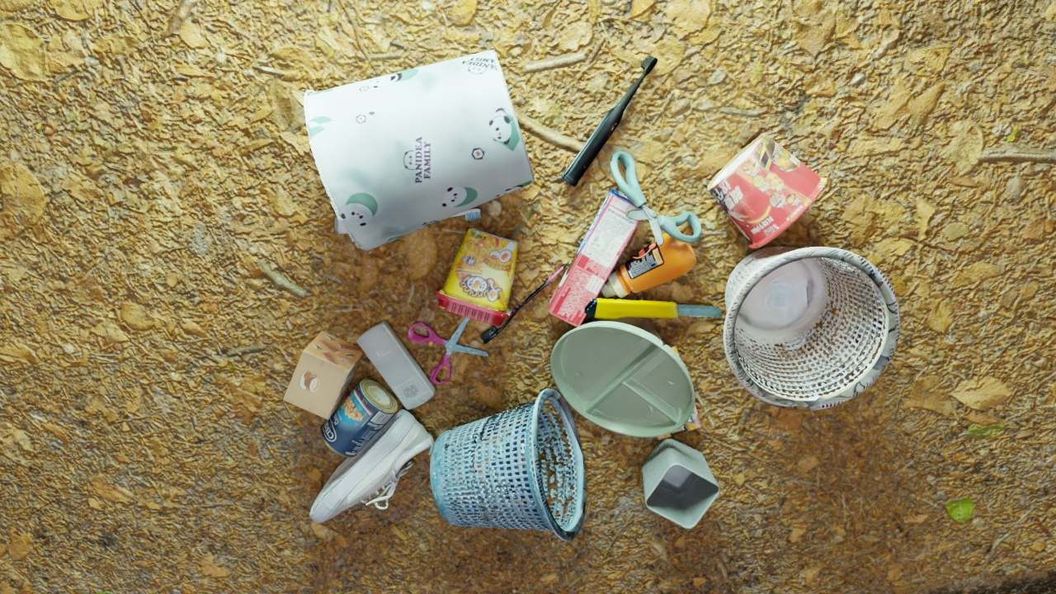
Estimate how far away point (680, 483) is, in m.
1.161
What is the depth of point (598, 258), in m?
1.105
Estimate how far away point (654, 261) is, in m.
1.104
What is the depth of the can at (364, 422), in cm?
122.0
